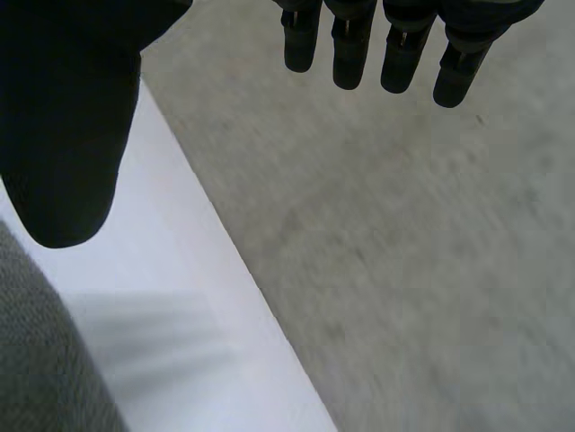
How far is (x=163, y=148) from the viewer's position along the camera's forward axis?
2.027 ft

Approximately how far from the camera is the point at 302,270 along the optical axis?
1.848ft

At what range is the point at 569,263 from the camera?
0.440m

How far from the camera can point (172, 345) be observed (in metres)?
0.315

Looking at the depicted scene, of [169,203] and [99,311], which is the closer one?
[99,311]

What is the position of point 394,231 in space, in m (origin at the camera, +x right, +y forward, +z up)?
(0.164, 0.524, -0.028)

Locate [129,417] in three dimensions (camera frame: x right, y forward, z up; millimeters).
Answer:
(-102, 231, -134)

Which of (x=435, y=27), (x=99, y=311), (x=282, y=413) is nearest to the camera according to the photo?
(x=99, y=311)

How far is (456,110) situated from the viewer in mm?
526

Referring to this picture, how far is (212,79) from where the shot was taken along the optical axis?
70.4 centimetres

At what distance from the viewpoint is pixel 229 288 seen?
1.603 feet

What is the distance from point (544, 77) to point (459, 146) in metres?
0.145

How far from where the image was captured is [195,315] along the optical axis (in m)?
0.375

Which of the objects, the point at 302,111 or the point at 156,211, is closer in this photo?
the point at 156,211

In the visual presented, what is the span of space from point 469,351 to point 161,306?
392mm

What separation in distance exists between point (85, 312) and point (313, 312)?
0.355m

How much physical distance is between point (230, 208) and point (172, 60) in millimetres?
367
